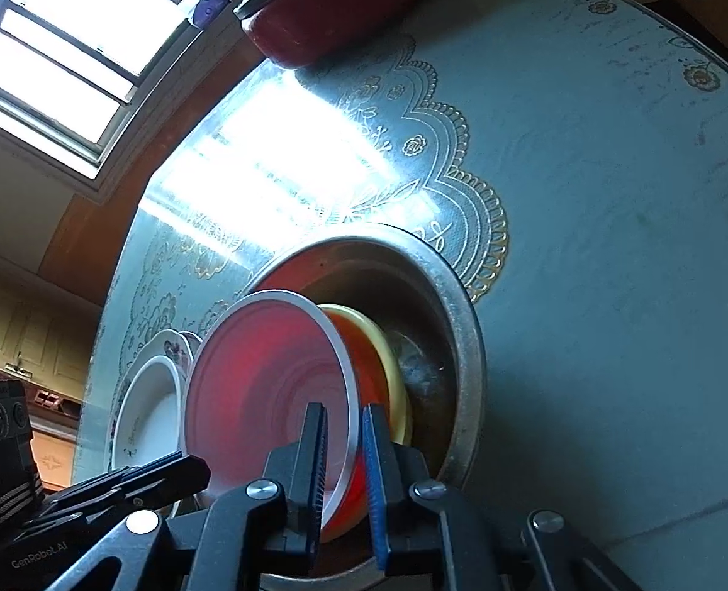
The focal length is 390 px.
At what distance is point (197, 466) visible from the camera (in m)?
0.165

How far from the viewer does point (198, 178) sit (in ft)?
1.969

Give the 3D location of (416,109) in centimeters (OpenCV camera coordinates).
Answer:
(4.6, -15.8, 30.2)

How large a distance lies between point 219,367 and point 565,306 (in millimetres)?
176

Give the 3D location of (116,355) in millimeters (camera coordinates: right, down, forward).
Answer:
(-401, 95, 533)

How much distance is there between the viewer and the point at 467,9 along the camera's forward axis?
1.082ft

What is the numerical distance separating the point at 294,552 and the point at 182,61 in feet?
5.341

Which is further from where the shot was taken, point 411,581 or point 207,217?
point 207,217

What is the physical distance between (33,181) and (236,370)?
2223mm

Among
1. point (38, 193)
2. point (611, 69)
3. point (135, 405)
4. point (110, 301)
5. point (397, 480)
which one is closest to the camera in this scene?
point (397, 480)

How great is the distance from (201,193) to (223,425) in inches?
18.22

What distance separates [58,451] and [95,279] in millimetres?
1222

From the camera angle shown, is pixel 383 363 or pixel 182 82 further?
pixel 182 82

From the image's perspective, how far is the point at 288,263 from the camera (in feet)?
0.659

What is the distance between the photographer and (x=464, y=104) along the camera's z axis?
0.879 ft

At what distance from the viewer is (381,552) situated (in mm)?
67

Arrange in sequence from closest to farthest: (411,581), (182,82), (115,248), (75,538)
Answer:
(75,538), (411,581), (182,82), (115,248)

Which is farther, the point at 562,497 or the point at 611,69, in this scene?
the point at 611,69

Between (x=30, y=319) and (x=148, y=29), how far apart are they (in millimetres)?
2010

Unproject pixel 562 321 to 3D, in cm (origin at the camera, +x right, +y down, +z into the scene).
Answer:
(9.2, 1.1, 16.3)

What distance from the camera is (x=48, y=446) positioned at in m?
1.776

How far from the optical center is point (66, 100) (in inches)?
50.09

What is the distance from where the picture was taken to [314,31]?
42.4 centimetres
